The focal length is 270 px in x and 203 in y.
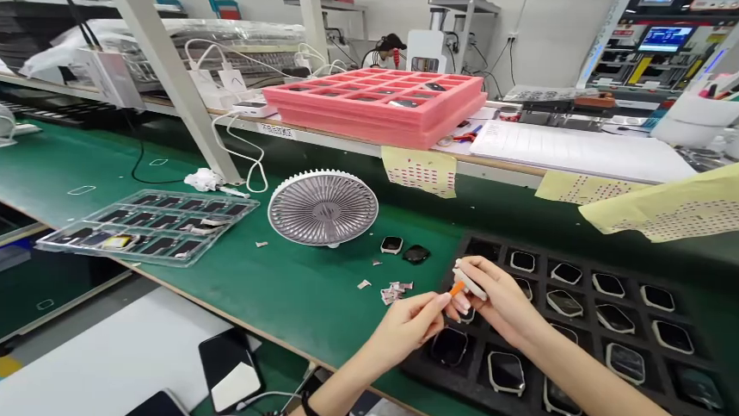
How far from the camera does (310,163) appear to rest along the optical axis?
1.233 metres

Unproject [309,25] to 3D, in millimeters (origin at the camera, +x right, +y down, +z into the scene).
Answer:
(-168, -672, 742)

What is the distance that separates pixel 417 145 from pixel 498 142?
0.139 m

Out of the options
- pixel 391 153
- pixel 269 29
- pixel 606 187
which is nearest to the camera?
pixel 606 187

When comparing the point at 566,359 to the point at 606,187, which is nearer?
the point at 566,359

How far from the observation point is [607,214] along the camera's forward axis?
1.171ft

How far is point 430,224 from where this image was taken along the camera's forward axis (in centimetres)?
61.0

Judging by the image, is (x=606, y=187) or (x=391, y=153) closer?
(x=606, y=187)

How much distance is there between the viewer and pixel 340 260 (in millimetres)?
530

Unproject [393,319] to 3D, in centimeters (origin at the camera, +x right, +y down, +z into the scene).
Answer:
(2.6, 15.4, 29.9)

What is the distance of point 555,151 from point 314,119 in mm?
418

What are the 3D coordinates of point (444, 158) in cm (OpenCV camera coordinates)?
(12.1, -10.5, 42.4)

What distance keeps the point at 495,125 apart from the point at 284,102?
398 mm

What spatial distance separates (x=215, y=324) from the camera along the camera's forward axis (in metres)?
0.673

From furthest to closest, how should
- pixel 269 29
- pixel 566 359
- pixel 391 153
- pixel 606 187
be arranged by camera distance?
pixel 269 29 > pixel 391 153 > pixel 606 187 > pixel 566 359

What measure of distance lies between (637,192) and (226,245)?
0.685 metres

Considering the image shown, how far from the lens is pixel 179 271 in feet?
1.737

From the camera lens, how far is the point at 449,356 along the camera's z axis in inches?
13.46

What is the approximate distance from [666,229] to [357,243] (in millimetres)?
489

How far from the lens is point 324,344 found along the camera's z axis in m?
0.407

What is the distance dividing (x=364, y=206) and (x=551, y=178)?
11.34 inches

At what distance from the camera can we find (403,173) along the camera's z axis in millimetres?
499
